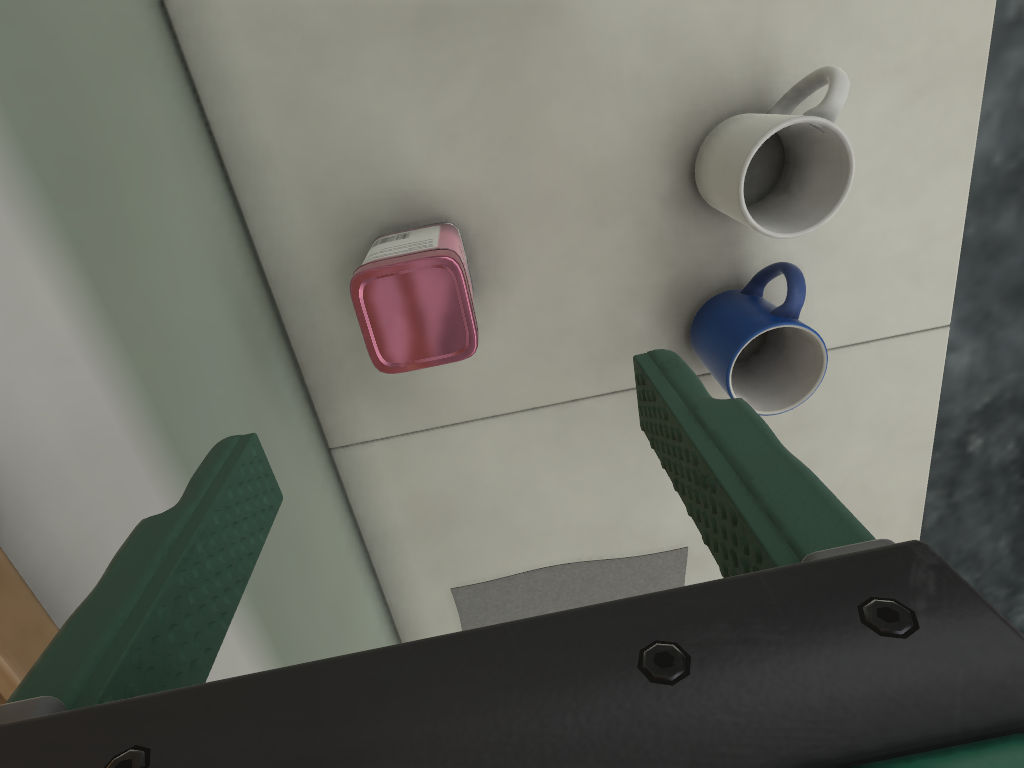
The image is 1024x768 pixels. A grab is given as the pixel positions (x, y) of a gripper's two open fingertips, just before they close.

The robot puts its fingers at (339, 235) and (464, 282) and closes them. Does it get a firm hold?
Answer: No

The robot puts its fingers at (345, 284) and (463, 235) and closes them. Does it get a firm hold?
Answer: Yes

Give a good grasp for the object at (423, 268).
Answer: [[344, 274], [471, 251]]

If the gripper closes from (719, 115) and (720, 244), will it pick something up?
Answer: No

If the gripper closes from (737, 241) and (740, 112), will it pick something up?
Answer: Yes

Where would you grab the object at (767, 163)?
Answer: [[717, 219], [761, 105]]

